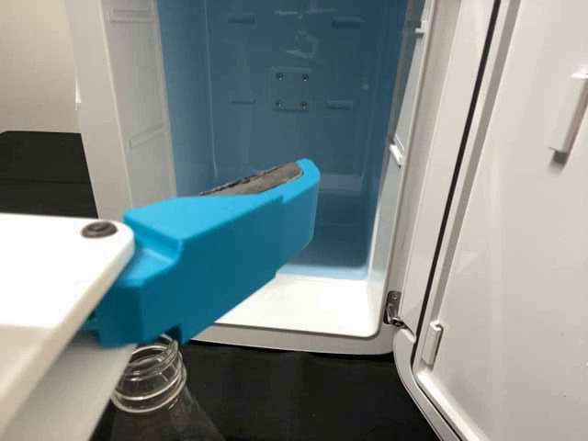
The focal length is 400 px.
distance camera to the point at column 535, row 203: 204mm
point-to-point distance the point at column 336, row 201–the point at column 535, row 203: 333mm
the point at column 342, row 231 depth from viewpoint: 519mm
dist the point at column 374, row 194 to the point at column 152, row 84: 236mm
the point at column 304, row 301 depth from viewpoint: 397mm
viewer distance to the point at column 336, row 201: 531mm
